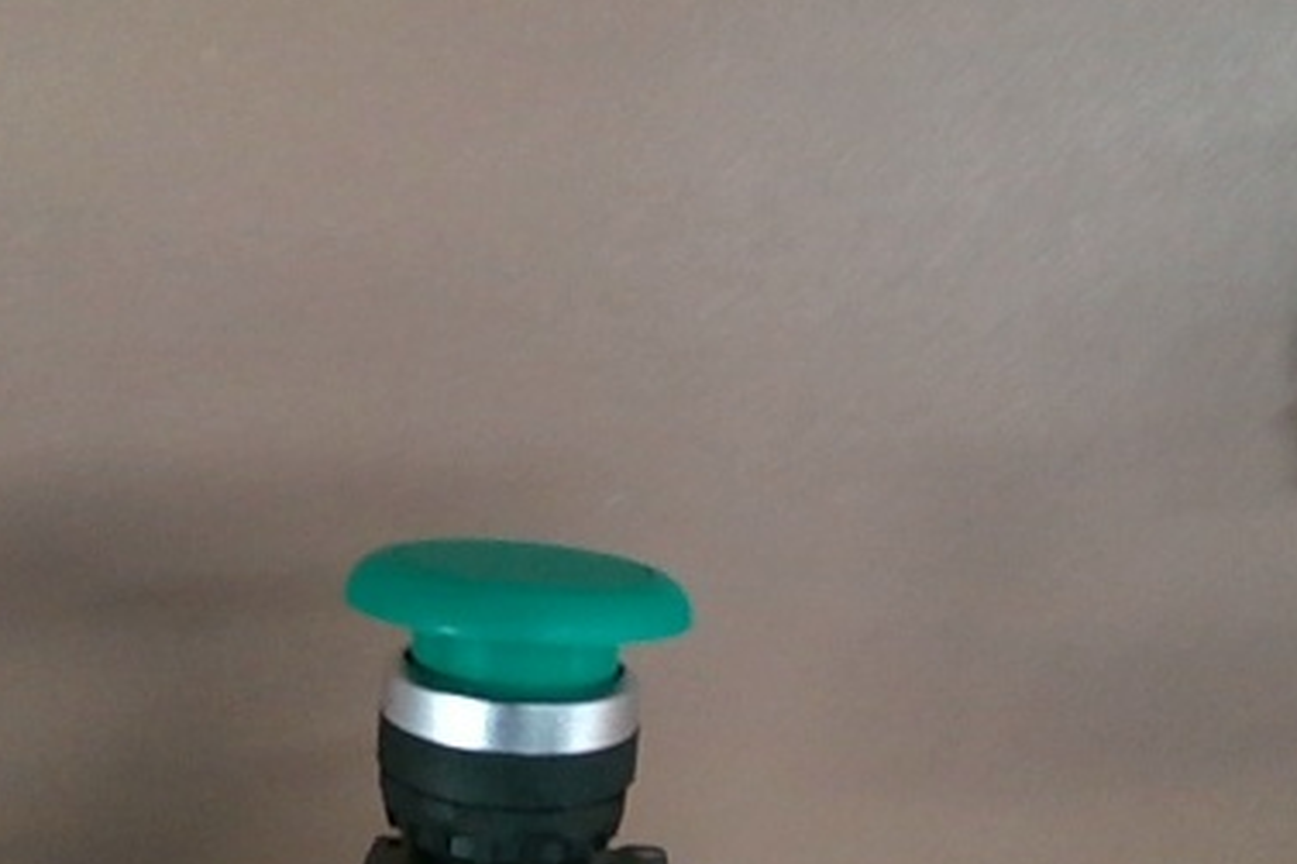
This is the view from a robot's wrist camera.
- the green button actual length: 0.033m
